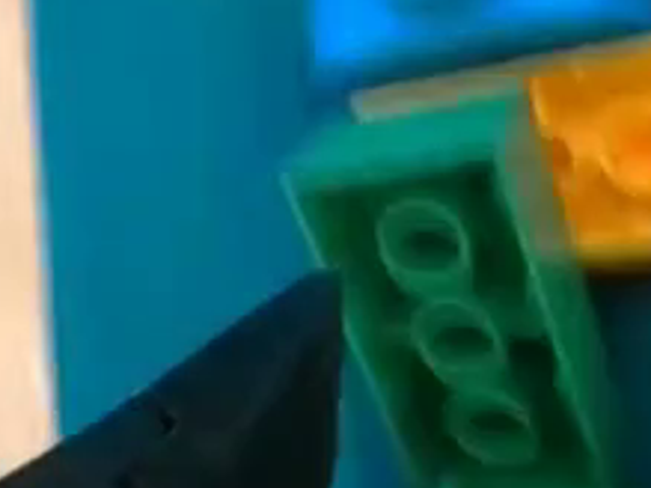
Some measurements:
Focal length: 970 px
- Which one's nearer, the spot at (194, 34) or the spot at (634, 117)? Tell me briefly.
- The spot at (634, 117).
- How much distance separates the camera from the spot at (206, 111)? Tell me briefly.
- Maybe 167 mm.
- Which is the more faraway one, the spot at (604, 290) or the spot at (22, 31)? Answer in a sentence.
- The farther one is the spot at (22, 31).
